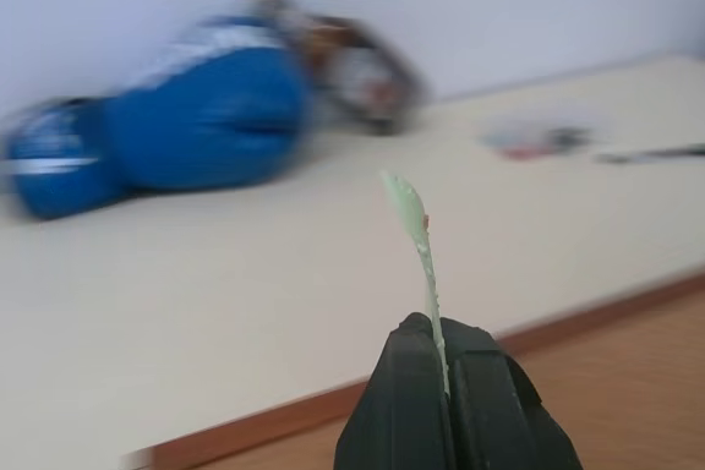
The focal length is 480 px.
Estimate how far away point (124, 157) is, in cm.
41.1
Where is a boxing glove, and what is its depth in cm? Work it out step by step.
Position in the image: (61, 168)
Edge pixels: (45, 106), (75, 212)
Size in the image = √((75 − 45)² + (212 − 106)²) = 110 px
True size ≈ 9.8 cm
Depth = focal length × true size / size in the image = 480 × 9.8 / 110 = 42.8 cm
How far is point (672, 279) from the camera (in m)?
0.300
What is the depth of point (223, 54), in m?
0.409
